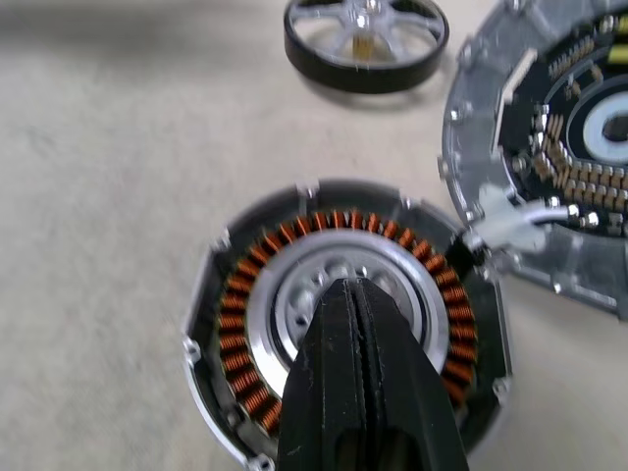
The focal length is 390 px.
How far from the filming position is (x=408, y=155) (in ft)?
0.58

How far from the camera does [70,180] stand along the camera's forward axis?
0.16 metres

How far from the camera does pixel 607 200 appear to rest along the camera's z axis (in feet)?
0.30

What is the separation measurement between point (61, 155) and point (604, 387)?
0.23 m

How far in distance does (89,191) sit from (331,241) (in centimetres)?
10.7

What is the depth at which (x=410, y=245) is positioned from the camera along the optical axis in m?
0.12

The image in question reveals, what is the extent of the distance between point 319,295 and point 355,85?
11.0cm

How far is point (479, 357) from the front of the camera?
10.6cm

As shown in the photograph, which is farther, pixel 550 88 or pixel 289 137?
pixel 289 137

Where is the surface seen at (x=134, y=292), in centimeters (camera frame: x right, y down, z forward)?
(-6.1, 2.0, 13.5)

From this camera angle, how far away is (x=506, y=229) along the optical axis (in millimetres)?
106

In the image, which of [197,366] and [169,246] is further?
[169,246]

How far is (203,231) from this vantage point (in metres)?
0.15

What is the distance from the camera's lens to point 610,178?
91 mm

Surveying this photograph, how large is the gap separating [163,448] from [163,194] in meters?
0.10

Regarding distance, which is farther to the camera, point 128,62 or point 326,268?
point 128,62

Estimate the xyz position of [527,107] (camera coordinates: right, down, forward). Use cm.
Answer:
(5.8, -3.4, 10.2)

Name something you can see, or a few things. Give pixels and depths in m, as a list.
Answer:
- motor housing [312,252]: 0.119 m
